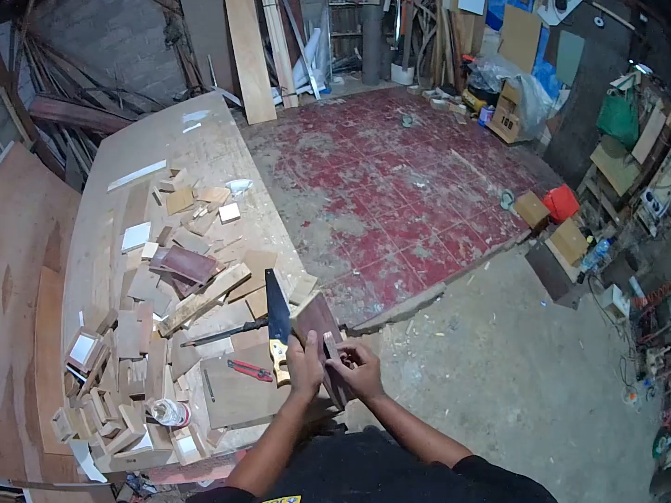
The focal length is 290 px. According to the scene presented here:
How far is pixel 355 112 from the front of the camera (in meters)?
2.80

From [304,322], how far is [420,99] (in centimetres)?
332.1

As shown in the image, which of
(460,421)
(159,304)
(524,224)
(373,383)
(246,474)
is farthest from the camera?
(524,224)

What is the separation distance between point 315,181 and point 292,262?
1304 mm

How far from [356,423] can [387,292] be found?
30.01 inches

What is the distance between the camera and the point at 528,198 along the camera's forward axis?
6.892 feet

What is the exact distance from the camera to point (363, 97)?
303.3 cm

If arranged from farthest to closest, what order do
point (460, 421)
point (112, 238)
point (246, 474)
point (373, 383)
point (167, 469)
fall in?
point (460, 421)
point (112, 238)
point (167, 469)
point (373, 383)
point (246, 474)

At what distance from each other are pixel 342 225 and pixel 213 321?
1.22 metres

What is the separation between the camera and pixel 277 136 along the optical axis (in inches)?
101.23

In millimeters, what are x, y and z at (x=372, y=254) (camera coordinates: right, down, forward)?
(229, 17, 1778)

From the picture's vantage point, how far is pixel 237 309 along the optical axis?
0.91 metres

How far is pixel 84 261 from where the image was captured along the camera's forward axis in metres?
0.97

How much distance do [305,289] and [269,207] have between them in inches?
17.11

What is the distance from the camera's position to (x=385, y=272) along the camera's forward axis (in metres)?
1.71

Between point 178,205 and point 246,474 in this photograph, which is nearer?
point 246,474

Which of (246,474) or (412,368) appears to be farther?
(412,368)

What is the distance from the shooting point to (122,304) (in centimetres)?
85.6

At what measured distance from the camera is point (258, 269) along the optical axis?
3.285ft

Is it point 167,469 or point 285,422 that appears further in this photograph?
point 167,469

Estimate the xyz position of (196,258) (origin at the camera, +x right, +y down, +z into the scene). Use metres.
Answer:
(-0.487, 0.022, 0.922)

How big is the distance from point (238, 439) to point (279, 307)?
1.462 feet

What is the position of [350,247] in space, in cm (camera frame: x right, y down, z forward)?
(9.5, -2.2, 180.6)
